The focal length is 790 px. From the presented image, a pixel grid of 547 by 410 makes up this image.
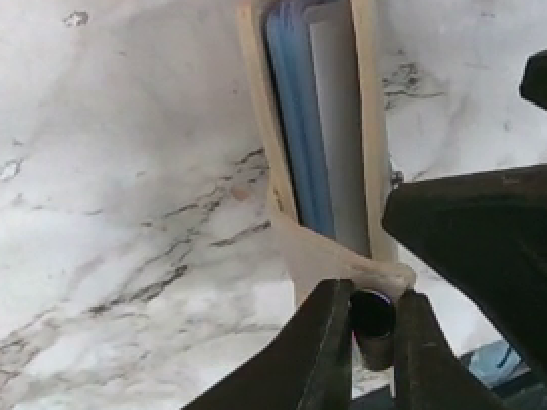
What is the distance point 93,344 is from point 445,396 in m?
0.18

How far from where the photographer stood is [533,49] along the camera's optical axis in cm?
26.8

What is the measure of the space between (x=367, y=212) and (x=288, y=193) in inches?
0.72

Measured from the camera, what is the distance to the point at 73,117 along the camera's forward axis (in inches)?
8.84

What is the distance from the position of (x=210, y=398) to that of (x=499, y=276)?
81 mm

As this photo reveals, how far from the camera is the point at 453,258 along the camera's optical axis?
16.0 cm

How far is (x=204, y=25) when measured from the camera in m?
0.23

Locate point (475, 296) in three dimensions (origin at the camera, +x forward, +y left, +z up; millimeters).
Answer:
(161, -43, -19)

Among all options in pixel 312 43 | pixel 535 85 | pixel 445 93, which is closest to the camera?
pixel 312 43

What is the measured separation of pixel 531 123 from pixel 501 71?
0.083 feet

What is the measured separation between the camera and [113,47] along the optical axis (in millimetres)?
222

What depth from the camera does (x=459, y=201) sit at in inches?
5.92

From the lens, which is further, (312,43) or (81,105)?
(81,105)

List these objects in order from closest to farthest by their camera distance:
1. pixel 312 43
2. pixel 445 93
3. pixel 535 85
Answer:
1. pixel 312 43
2. pixel 535 85
3. pixel 445 93

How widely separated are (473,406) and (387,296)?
5.8 centimetres

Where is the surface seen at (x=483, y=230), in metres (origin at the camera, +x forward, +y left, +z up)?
(0.150, -0.041, -0.005)

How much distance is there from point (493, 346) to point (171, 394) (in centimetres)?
13.7

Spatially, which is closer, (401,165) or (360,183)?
(360,183)

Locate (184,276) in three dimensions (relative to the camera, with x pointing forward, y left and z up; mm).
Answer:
(251, 27, -22)

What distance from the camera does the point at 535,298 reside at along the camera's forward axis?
0.15 m

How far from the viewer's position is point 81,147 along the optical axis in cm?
22.8

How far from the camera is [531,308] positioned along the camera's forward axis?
0.500ft

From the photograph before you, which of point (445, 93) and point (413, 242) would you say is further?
point (445, 93)
